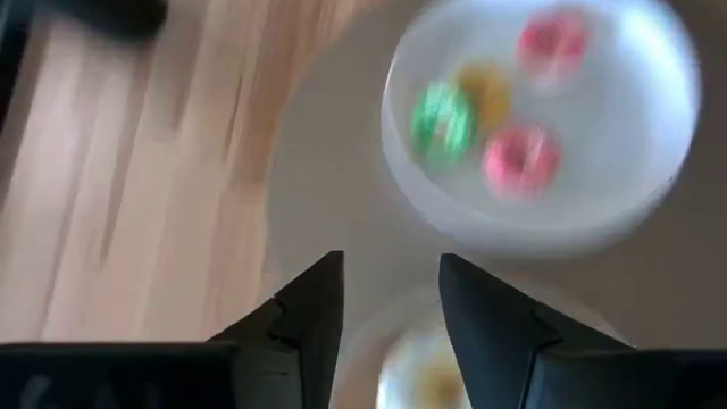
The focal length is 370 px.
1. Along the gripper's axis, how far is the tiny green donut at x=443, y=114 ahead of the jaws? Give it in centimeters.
18.4 cm
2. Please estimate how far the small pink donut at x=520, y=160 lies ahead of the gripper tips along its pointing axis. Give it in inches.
6.0 in
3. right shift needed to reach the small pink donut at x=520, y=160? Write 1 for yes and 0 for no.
1
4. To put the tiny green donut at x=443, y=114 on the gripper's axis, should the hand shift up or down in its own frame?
up
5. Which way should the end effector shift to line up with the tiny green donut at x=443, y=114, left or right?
right
